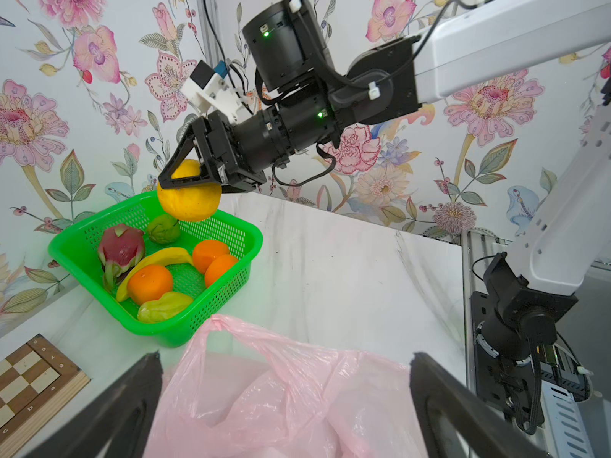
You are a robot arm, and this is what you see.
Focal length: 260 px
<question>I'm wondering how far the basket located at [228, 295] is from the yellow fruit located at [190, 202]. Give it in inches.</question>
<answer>approximately 9.1 inches</answer>
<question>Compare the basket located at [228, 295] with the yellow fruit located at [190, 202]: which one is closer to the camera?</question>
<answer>the yellow fruit</answer>
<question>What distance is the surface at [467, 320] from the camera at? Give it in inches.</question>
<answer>approximately 18.7 inches</answer>
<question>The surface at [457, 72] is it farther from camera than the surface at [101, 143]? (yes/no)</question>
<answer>no</answer>
